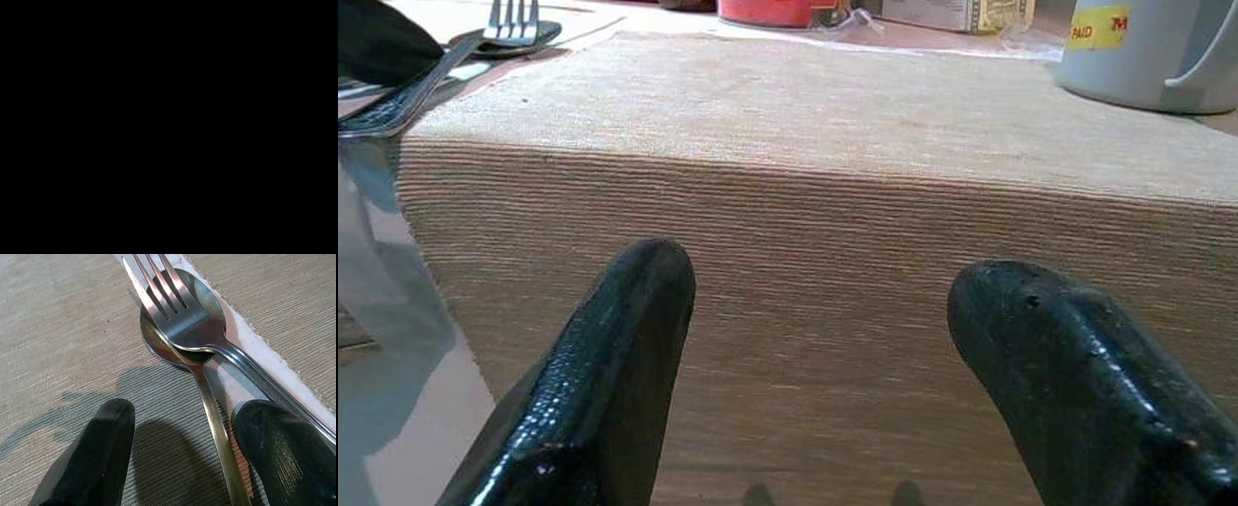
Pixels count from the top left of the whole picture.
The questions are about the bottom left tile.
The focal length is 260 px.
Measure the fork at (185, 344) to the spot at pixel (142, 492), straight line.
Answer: About 6.6 cm
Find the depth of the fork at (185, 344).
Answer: About 12.0 cm
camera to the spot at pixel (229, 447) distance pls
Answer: About 9.6 cm
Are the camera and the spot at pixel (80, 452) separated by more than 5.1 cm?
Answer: Yep
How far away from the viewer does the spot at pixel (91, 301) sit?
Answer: About 15.5 cm
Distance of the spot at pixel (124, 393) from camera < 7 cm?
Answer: Nope
